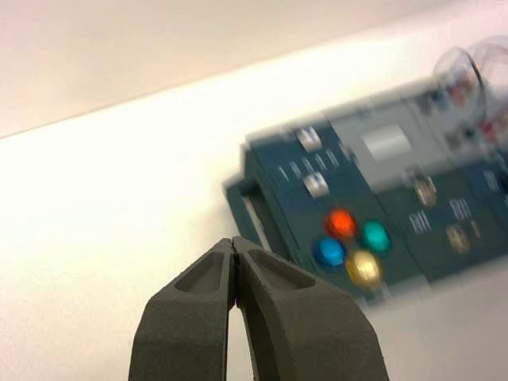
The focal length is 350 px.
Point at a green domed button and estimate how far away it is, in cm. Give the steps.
Pixel: (375, 234)
Edges: (368, 221), (382, 251)
Apparent size = sqrt((382 - 368)**2 + (251 - 221)**2) = 33 px
Real size ~ 3.2 cm
Depth = focal length * real size / apparent size = 350 * 3.2 / 33 = 33.9 cm
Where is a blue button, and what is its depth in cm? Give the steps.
Pixel: (330, 254)
Edges: (329, 265), (332, 238)
Apparent size = sqrt((332 - 329)**2 + (265 - 238)**2) = 27 px
Real size ~ 2.6 cm
Depth = focal length * real size / apparent size = 350 * 2.6 / 27 = 33.7 cm
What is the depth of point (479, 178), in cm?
36.4
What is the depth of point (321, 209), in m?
0.359
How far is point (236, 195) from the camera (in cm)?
37.4
